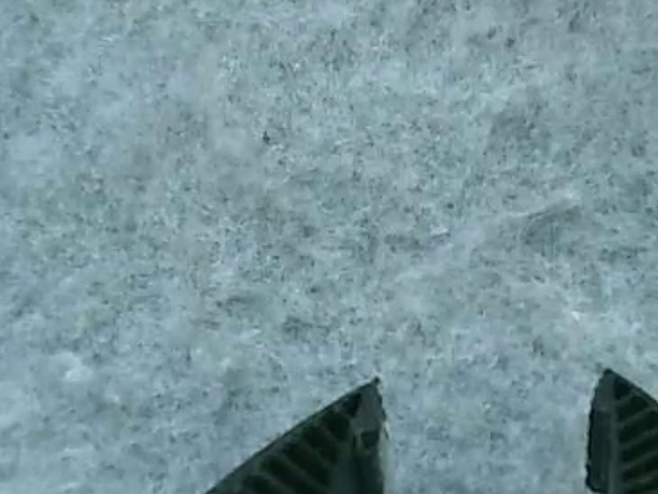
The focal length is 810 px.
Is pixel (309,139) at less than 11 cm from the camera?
No
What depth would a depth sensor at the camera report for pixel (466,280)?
13.7 cm
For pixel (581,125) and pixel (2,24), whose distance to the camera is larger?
Pixel (2,24)
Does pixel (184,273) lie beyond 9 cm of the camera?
Yes
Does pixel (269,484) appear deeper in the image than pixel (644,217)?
No
